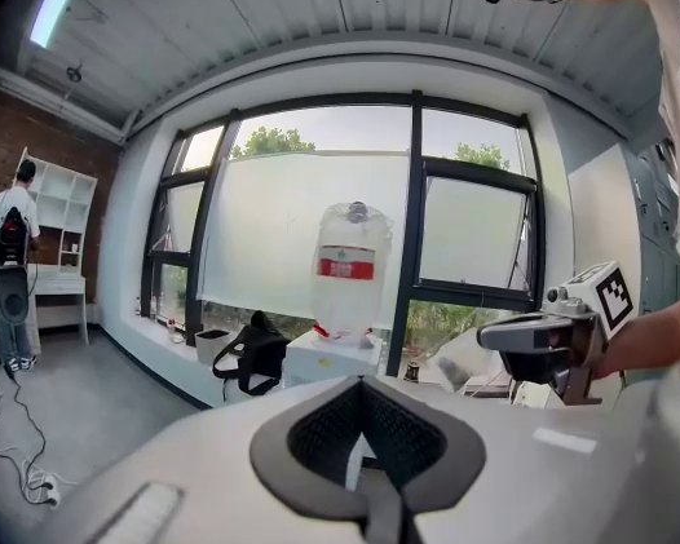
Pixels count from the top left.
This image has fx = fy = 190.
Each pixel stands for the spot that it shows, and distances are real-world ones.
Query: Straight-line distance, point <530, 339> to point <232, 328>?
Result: approximately 1.8 metres
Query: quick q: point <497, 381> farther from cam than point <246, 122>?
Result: no
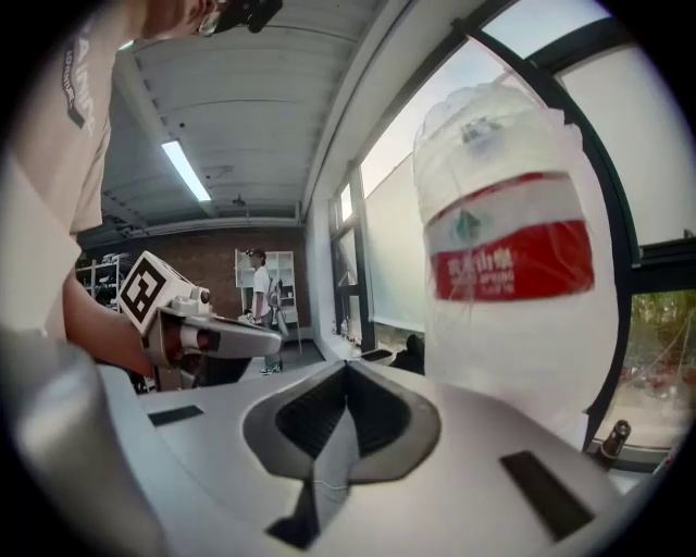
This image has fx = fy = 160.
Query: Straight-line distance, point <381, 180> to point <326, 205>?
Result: approximately 1.4 metres
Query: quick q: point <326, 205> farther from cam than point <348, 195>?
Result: yes
